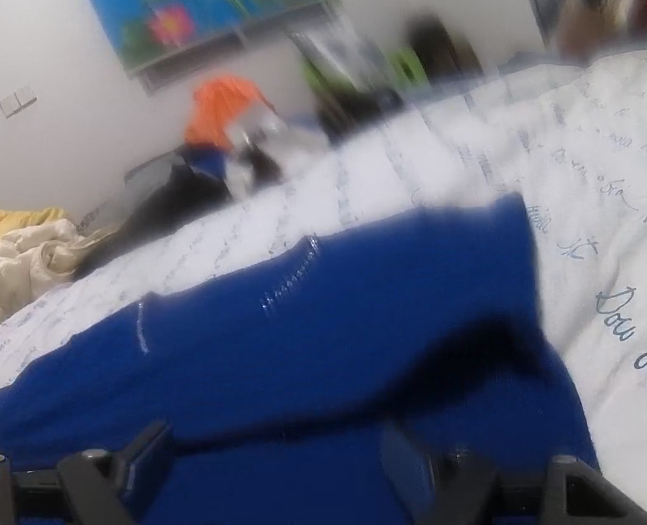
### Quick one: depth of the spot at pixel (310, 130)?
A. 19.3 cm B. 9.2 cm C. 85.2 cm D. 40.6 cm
C. 85.2 cm

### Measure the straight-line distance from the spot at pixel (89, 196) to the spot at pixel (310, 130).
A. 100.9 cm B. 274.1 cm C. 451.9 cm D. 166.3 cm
D. 166.3 cm

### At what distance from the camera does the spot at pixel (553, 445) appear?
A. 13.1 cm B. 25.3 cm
A. 13.1 cm

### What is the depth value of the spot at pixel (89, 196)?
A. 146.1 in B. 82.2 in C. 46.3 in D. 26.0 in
B. 82.2 in

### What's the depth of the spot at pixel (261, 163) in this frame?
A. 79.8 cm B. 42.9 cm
A. 79.8 cm

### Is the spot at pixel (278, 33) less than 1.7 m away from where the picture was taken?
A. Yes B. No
B. No

